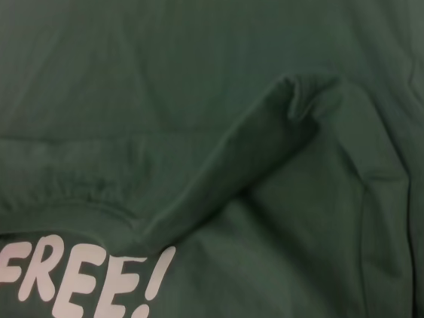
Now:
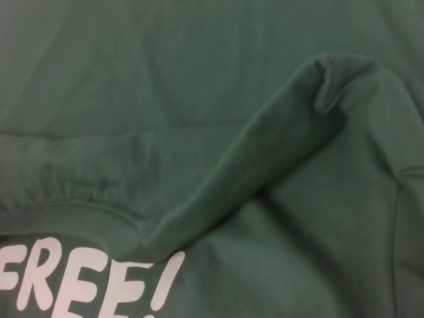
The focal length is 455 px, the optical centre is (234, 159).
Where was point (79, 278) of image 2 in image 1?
[80, 272]
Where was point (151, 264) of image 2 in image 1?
[145, 258]
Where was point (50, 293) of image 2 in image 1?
[52, 285]
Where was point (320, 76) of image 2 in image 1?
[290, 90]
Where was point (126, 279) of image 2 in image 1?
[123, 272]
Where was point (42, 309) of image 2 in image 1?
[44, 300]
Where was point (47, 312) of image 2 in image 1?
[49, 303]
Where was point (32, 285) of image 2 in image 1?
[35, 278]
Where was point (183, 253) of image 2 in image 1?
[174, 248]
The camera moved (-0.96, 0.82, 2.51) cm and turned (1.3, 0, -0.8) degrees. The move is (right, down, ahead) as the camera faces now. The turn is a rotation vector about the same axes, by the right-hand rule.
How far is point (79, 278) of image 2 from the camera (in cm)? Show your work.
Match in image 1: (80, 272)
Lens distortion: small
Corrected for the turn = (80, 272) rotated by (-1.3, 0, 0.8) degrees = (77, 281)
Shift in y = 281 - 278 = 3 px, too small to triangulate
Estimated depth ≈ 29.7 cm
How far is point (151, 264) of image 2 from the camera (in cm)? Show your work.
Match in image 1: (145, 258)
Lens distortion: small
Corrected for the turn = (145, 258) rotated by (-1.3, 0, 0.8) degrees = (143, 268)
Shift in x = 143 - 151 = -8 px, too small to triangulate
Estimated depth ≈ 27.1 cm
